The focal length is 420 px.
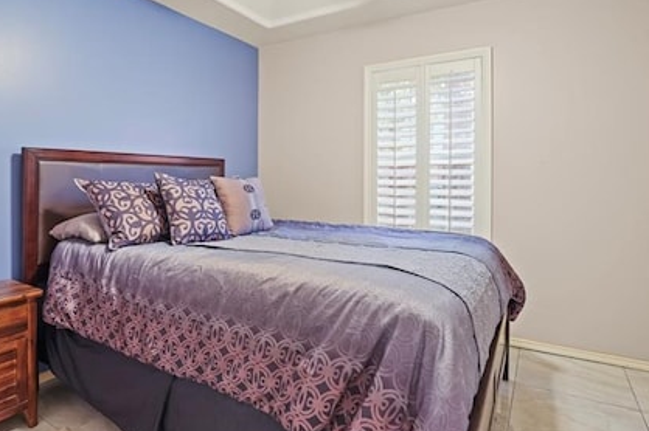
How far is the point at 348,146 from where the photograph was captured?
3717 mm

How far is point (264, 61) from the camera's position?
4071 millimetres

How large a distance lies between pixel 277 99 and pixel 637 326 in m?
3.27

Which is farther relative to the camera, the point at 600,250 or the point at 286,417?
the point at 600,250

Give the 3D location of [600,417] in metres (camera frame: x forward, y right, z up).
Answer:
(2.33, 1.36, -0.99)

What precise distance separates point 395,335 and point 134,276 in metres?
1.24

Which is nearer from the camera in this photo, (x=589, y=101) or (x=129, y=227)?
(x=129, y=227)

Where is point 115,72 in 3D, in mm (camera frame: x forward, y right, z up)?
(2665, -1445, 994)

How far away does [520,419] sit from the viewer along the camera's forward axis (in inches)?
90.0

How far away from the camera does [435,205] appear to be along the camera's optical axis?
132 inches

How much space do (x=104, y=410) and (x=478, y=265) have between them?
188 cm

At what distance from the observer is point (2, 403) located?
1.88 m

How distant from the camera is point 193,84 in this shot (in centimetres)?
331

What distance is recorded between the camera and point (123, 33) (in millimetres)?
2685

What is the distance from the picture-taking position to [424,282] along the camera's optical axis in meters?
1.51

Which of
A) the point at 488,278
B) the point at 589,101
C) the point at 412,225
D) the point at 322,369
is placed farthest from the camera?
the point at 412,225

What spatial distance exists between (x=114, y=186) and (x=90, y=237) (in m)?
0.31

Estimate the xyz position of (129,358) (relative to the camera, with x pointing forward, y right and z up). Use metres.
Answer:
(1.91, -0.90, -0.65)

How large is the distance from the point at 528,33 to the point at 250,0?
6.97 ft

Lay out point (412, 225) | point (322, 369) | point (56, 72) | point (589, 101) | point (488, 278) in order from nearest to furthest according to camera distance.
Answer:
point (322, 369)
point (488, 278)
point (56, 72)
point (589, 101)
point (412, 225)

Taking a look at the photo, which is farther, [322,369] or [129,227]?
[129,227]

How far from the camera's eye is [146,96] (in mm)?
2908

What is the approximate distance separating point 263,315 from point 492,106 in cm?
247
